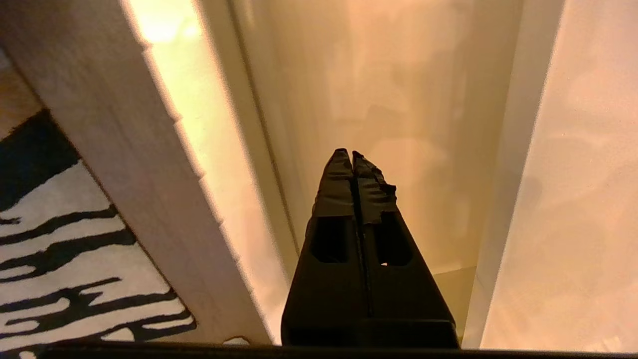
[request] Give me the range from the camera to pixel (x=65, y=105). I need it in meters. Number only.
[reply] 0.490
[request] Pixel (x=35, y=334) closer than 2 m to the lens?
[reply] Yep.
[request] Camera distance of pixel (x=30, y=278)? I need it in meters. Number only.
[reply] 0.659
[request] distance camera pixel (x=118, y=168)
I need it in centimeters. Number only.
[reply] 55.9
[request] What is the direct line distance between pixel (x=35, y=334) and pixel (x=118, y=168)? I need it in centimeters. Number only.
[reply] 53.1
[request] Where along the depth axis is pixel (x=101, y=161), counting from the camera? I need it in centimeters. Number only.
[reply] 54.8
